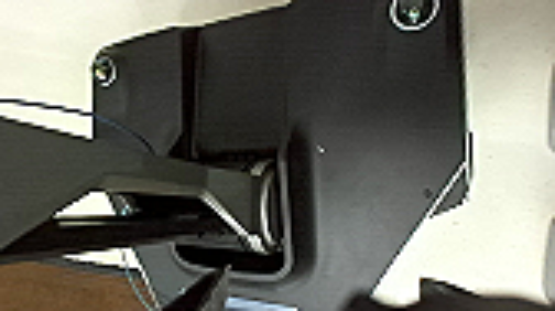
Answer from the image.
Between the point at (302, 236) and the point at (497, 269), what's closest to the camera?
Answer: the point at (302, 236)
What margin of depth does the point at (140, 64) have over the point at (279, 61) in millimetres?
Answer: 72 millimeters
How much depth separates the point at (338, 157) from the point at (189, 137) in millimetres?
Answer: 115 millimeters
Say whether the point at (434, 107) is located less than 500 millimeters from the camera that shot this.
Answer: yes
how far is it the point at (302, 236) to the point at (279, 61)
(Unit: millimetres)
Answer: 268 millimeters
